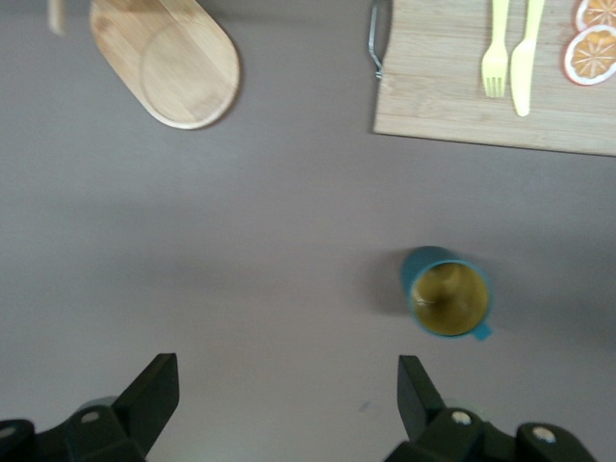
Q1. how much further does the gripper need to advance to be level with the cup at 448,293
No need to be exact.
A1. 0.29 metres

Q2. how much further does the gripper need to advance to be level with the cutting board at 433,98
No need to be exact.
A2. 0.28 metres

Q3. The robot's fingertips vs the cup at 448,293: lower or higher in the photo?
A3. lower

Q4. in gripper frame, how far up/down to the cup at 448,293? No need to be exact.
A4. 0.03 metres down

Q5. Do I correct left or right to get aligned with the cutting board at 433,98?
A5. right

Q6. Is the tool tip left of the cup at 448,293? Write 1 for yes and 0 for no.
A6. 1

